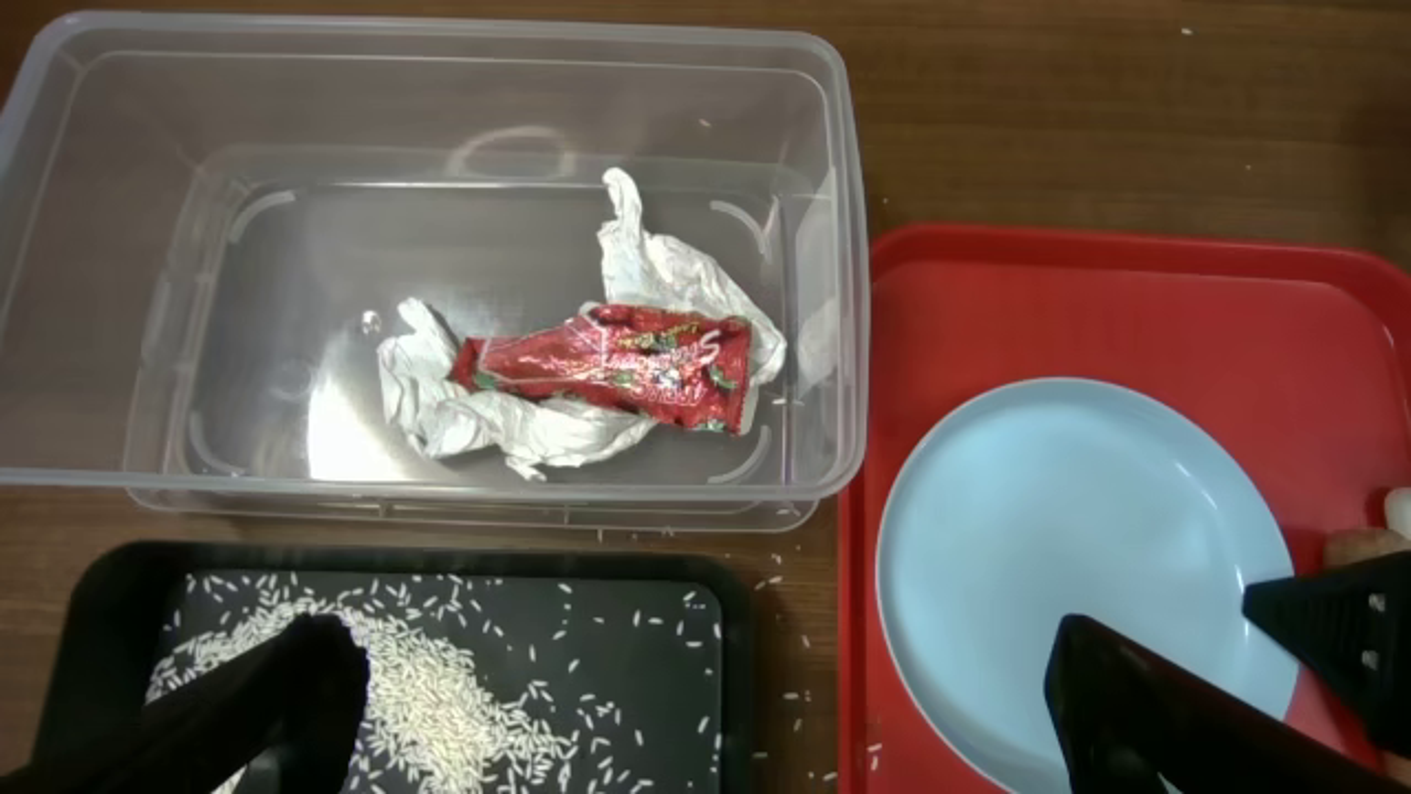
Against the red wrapper, is the black tray at 640,669 down or up in the picture? Answer in JSON.
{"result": "down"}

Does the red wrapper come in narrower than 30 mm? Answer in JSON.
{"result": false}

